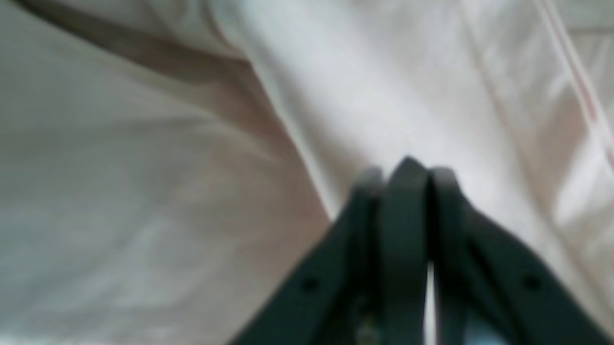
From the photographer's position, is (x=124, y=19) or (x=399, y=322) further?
(x=124, y=19)

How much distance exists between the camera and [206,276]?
0.561 feet

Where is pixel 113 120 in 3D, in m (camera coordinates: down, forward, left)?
(-0.015, 0.189, 0.059)

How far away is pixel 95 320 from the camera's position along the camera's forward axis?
0.176m

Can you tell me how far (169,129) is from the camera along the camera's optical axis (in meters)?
0.184

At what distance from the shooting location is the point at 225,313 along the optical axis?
16.7cm

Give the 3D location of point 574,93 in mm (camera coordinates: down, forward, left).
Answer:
(-22, 135, -71)

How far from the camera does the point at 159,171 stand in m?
0.182

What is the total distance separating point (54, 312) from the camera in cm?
17.9

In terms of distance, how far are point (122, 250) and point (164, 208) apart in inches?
0.72

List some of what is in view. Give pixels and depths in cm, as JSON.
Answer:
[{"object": "T-shirt", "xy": [41, 152], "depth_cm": 19.4}]

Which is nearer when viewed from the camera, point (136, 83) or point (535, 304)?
point (535, 304)

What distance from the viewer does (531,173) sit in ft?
0.450

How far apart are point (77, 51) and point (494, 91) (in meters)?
0.133

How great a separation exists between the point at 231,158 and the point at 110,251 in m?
0.046

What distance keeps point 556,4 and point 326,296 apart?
0.113 m

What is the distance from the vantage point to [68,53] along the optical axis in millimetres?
195

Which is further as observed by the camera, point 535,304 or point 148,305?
point 148,305
